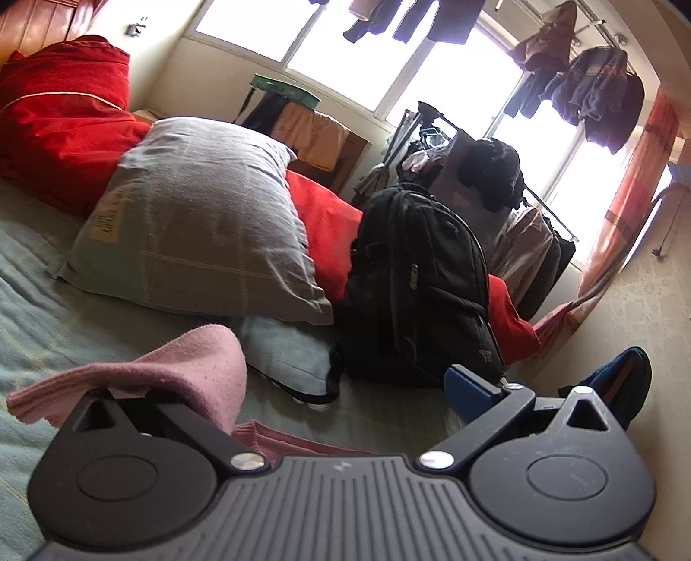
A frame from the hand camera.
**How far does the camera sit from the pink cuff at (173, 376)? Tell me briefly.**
8.7 centimetres.

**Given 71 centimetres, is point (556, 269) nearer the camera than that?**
No.

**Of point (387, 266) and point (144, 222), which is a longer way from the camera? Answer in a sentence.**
Point (387, 266) is the more distant one.

